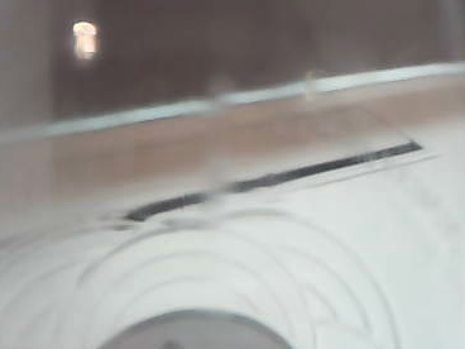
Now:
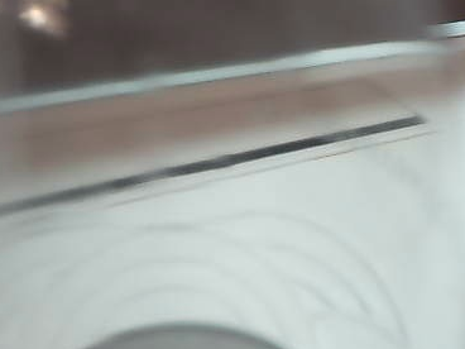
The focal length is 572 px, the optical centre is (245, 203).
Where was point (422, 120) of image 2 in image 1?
[420, 146]
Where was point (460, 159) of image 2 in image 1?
[455, 188]
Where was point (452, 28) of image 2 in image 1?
hidden
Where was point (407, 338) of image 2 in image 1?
out of view
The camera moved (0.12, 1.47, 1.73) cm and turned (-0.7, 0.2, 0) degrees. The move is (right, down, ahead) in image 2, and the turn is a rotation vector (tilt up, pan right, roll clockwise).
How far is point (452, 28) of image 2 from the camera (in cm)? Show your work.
Match in image 1: hidden, so can't triangulate
Estimated depth ≈ 61.7 cm
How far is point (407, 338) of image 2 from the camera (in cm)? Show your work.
Match in image 1: out of view, so can't triangulate
Estimated depth ≈ 27.3 cm
